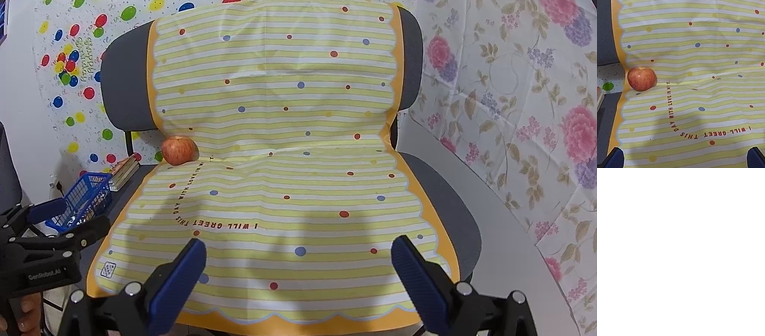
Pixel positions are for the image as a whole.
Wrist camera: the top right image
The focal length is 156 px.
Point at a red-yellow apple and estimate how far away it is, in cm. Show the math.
Location: (642, 79)
Edge pixels: (642, 67), (642, 91)
Apparent size = 91 - 67 = 24 px
Physical size ≈ 6.7 cm
Depth = focal length · physical size / apparent size = 156 · 6.7 / 24 = 43.6 cm
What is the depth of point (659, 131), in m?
0.317
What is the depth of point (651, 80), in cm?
42.9
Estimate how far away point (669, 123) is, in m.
0.329
